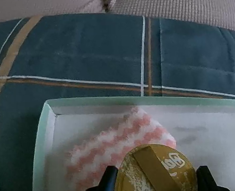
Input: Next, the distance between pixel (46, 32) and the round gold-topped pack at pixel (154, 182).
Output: about 0.294m
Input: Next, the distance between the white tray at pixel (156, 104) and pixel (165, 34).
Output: about 0.148m
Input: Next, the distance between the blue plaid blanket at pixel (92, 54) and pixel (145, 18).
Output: about 0.124m
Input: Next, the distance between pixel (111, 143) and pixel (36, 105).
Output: about 0.114m
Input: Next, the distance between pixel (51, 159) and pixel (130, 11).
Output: about 0.310m
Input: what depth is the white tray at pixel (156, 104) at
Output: about 0.203m
